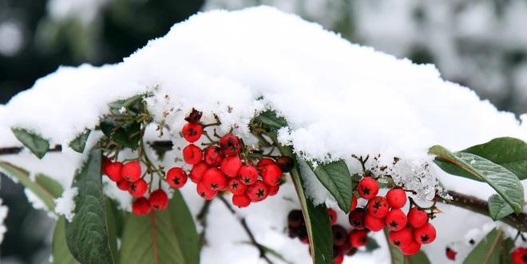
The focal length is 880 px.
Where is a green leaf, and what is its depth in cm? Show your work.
Location: (486, 174)
Endpoints: (434, 146), (523, 198)
Size in pixels = √((523 − 434)² + (198 − 146)²) = 103 px
Actual size ≈ 3.7 cm
Depth = focal length × actual size ÷ size in pixels = 880 × 3.7 ÷ 103 = 31.6 cm
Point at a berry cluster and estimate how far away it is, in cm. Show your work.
Location: (391, 218)
Endpoints: (353, 195), (430, 242)
Size in pixels = √((430 − 353)² + (242 − 195)²) = 90 px
Actual size ≈ 3.4 cm
Depth = focal length × actual size ÷ size in pixels = 880 × 3.4 ÷ 90 = 33.2 cm
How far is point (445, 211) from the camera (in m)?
0.392
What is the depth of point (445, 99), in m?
0.383
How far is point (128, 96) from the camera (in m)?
0.348
